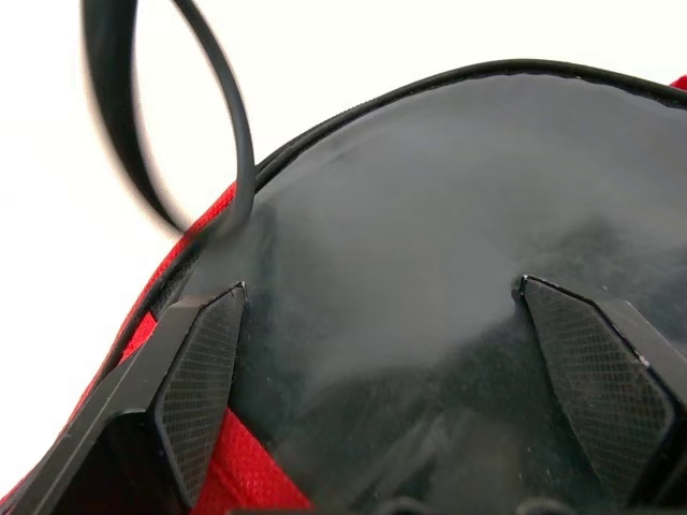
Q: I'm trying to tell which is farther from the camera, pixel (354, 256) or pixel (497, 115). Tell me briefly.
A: Pixel (497, 115) is the more distant one.
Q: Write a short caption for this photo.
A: Close-up of a shiny, round-edged object
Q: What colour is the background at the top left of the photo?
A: The background there is white.
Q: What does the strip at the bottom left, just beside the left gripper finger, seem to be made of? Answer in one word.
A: Fabric
